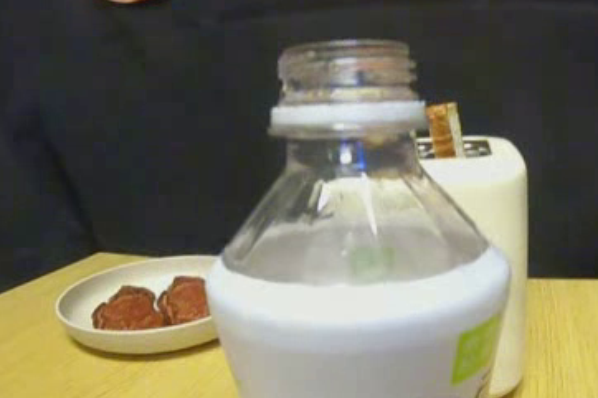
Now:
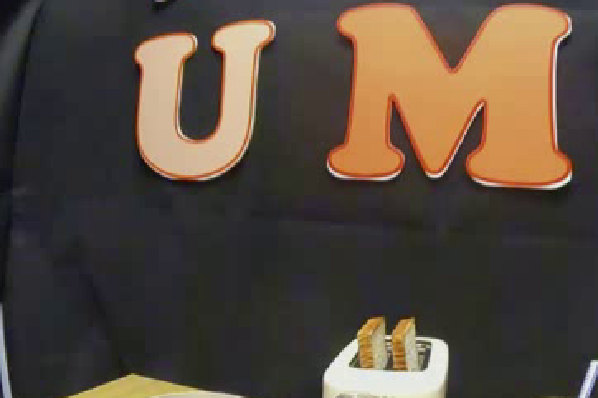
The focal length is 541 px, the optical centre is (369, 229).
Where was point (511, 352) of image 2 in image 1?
[594, 165]
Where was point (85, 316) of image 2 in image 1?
[52, 196]
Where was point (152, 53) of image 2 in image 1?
out of view
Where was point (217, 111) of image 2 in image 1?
out of view
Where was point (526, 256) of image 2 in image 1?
out of view
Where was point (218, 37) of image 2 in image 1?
out of view
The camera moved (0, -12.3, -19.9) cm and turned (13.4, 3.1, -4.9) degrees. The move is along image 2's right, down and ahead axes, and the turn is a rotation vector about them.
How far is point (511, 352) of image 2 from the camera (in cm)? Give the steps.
In image 1: (594, 165)
Lens distortion: too large to triangulate
Depth by eye: about 71.8 cm
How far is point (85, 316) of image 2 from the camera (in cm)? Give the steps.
In image 1: (52, 196)
Lens distortion: too large to triangulate
Depth by eye: about 93.0 cm
